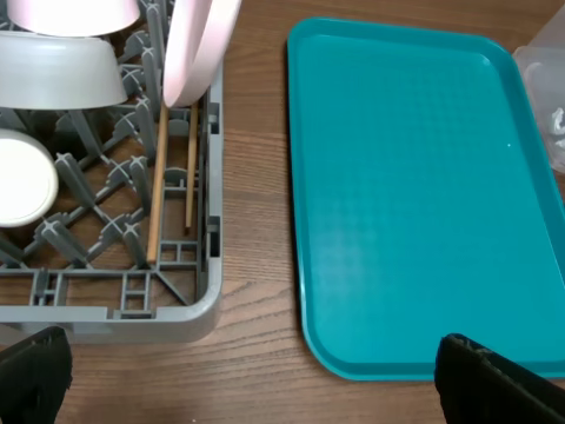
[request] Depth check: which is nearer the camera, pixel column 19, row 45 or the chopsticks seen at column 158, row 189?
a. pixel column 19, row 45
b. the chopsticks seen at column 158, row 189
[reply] a.
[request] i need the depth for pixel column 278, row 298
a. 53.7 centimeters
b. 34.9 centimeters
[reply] b.
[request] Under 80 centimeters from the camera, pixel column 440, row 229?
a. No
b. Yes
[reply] b.
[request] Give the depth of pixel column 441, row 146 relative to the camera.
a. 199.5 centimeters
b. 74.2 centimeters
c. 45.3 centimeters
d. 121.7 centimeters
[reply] c.
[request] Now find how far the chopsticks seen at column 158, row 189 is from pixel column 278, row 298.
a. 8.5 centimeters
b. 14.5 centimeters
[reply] b.
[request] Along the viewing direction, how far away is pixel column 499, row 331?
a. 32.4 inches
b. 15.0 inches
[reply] b.
